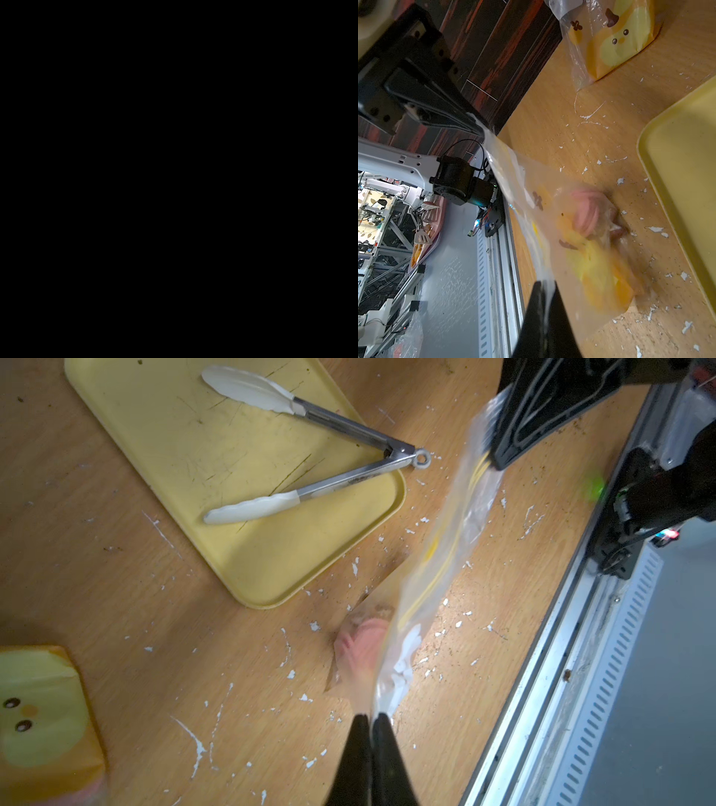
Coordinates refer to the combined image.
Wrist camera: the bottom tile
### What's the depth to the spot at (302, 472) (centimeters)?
Around 28.2 cm.

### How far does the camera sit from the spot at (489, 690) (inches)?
Looks like 11.7 in.

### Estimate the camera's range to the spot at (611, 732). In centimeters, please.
That's 31.7 cm.

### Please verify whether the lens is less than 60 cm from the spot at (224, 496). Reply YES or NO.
YES

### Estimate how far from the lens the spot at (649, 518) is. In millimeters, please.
Approximately 328 mm.

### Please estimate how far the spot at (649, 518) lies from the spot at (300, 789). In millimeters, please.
Estimated: 520 mm.

